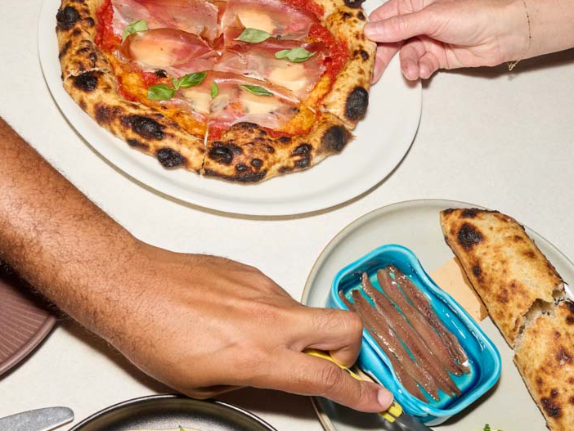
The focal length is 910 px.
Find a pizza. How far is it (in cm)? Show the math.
Position in the image: (213, 54)
Edge pixels: (60, 4), (367, 104)
Size in the image = sqrt((367 - 60)^2 + (104 - 4)^2) = 323 px
True size ≈ 25.1 cm
Depth = focal length * true size / size in the image = 910 * 25.1 / 323 = 70.7 cm
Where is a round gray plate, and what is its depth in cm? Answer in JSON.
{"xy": [494, 409], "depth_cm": 65.3}
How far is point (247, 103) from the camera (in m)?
0.709
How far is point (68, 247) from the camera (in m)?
0.556
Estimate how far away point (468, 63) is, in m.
0.768
